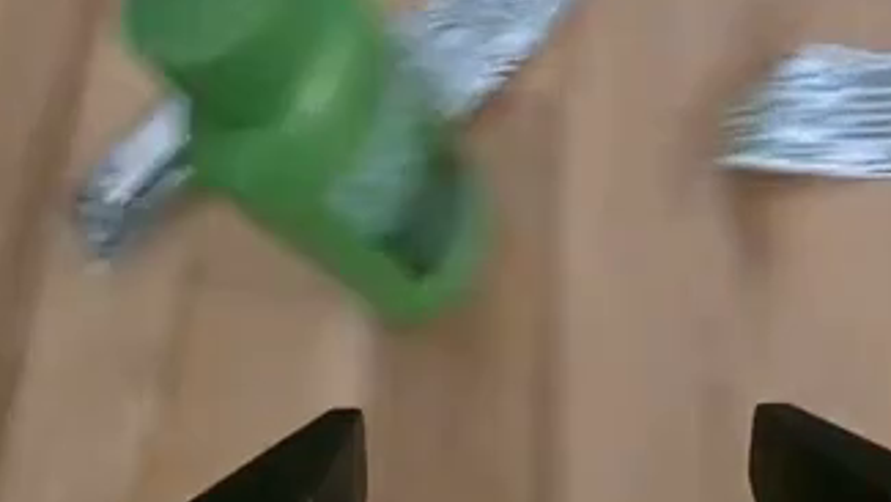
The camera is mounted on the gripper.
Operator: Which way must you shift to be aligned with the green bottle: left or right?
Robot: Left
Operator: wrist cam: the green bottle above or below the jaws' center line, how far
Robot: Up: 0.030 m
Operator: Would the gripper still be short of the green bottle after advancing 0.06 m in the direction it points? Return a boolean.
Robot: False
